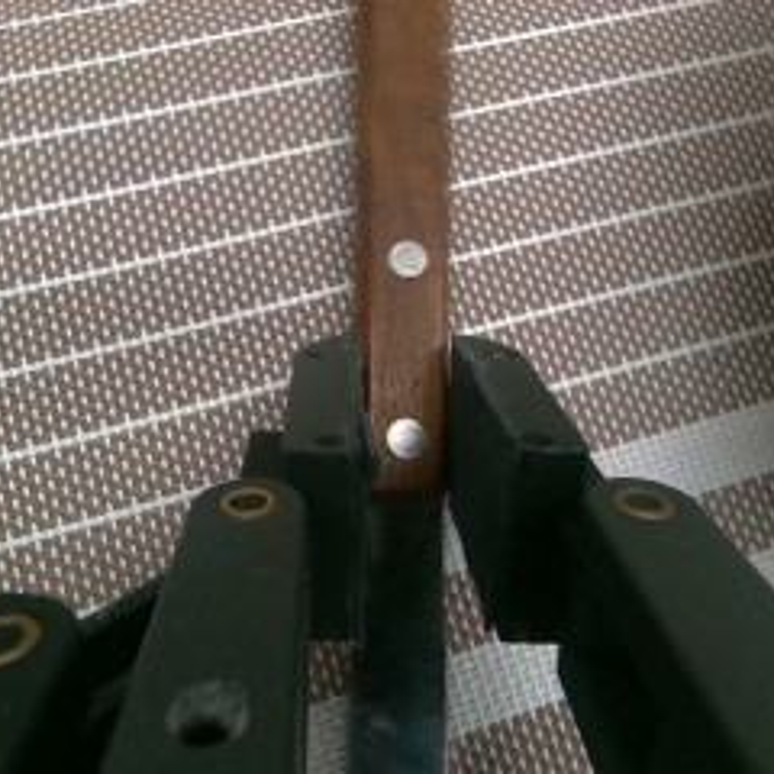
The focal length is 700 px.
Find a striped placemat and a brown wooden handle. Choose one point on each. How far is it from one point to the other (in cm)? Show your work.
Striped placemat: at (88, 153), depth: about 12.1 cm
Brown wooden handle: at (401, 98), depth: about 10.5 cm
Gap across the image: about 5.3 cm
Depth gap = 12.1 - 10.5 = 1.6 cm
Distance = sqrt(gap across the image^2 + depth gap^2) = sqrt(5.3^2 + 1.6^2) = 5.5 cm
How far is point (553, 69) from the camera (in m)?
0.13
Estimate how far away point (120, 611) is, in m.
0.07
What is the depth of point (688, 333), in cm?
12.3
